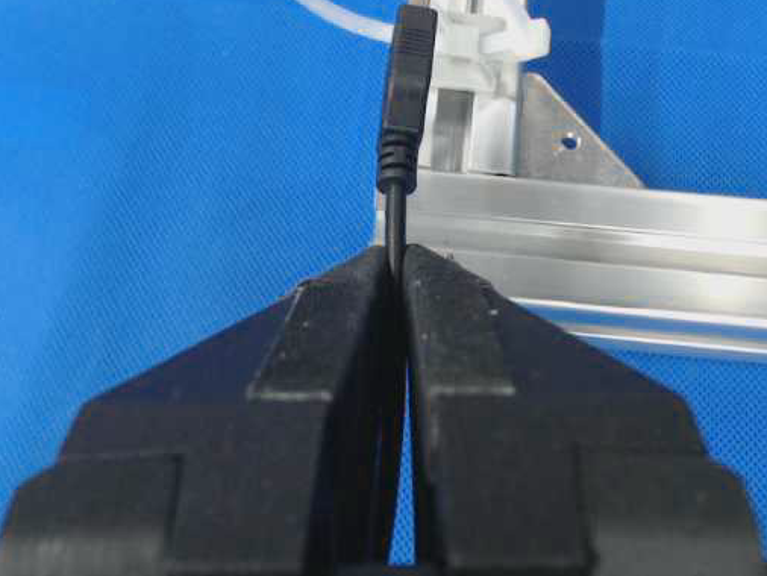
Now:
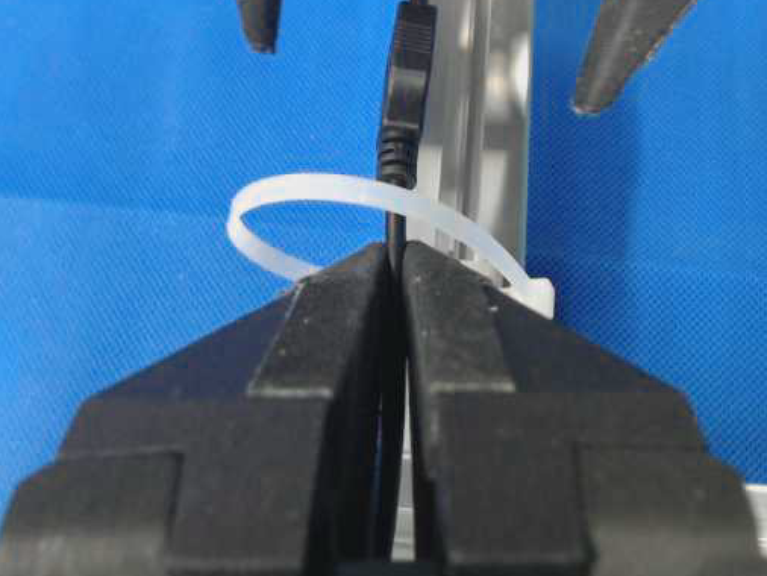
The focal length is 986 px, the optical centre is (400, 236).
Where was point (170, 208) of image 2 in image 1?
[218, 0]
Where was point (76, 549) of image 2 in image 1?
on the gripper
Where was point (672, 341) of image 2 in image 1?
[682, 113]
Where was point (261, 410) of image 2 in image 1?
on the gripper
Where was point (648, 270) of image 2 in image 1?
[661, 52]
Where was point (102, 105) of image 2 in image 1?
out of view
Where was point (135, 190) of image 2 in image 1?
out of view
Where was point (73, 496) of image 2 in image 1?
on the gripper
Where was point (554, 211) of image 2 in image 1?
[574, 1]
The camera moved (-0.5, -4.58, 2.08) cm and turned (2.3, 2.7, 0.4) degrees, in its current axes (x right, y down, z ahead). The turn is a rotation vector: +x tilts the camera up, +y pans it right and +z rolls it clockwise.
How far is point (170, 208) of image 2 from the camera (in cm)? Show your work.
Match in image 1: (218, 0)
Lens distortion: small
Corrected for the turn = (218, 0) rotated by (-2.3, -2.7, -0.4) degrees = (170, 41)
Shift in y = 41 − 208 = -167 px
Pixels from centre = 41 − 236 = -195 px
Depth = (focal length × move down − pixels from centre × move ahead) / shift = (986 × (-4.58) − (-195) × 2.08) / (-167) = (-4515.88 − (-405.6)) / (-167) = -4110.28 / (-167) = 24.6 cm
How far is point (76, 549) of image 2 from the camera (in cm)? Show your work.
Match in image 1: it moves with the camera, so can't triangulate
Depth ≈ 6.8 cm
